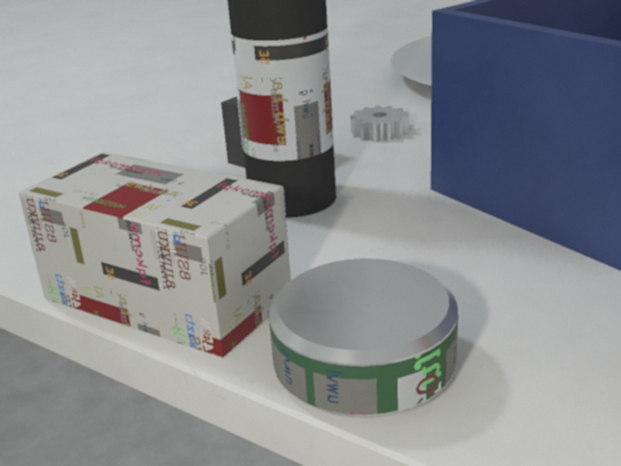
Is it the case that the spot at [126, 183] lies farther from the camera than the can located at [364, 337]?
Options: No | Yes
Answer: Yes
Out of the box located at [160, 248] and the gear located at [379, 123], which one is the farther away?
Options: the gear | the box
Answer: the gear
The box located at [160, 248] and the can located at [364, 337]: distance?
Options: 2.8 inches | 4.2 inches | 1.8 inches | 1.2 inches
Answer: 4.2 inches
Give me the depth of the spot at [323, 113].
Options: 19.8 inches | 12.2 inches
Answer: 19.8 inches
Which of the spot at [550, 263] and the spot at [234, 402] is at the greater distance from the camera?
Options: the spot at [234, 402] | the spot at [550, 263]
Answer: the spot at [550, 263]
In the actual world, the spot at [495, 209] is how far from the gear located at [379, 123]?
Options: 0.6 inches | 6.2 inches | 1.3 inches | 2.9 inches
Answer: 6.2 inches
